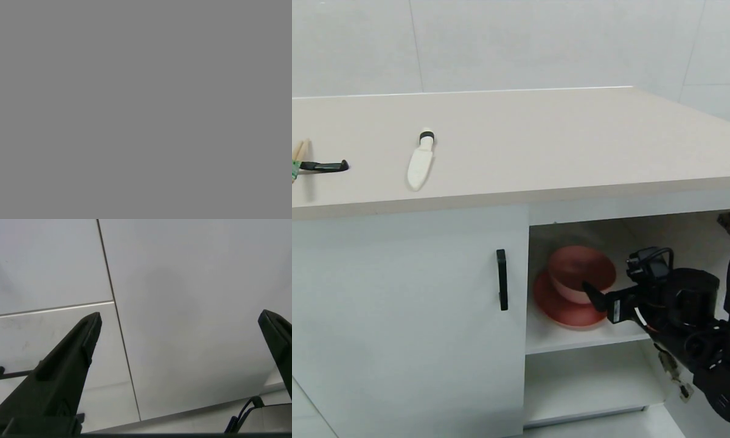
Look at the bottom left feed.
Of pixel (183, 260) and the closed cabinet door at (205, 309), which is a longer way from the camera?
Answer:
closed cabinet door at (205, 309)
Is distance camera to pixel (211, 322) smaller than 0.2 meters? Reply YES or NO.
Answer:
NO
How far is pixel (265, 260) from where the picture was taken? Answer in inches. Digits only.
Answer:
11.8
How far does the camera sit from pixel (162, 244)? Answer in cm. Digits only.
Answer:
27.0
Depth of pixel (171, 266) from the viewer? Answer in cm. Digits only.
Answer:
29.0
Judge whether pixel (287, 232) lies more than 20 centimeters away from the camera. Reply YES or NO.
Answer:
YES
